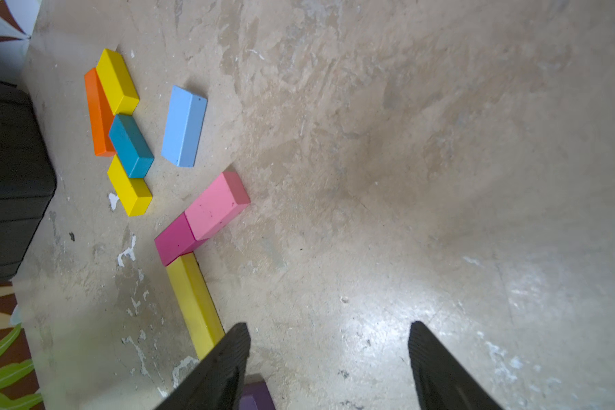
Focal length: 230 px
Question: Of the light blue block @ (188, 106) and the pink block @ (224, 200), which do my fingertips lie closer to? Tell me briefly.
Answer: Closer one's the pink block.

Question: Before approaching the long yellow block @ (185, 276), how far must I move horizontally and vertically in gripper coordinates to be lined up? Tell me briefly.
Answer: You'd move 0.132 meters to the left and 0.064 meters down.

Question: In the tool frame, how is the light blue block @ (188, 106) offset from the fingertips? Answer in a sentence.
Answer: Move 0.117 meters to the left, 0.070 meters up and 0.143 meters forward.

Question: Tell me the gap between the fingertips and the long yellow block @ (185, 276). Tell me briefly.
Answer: 0.177 meters.

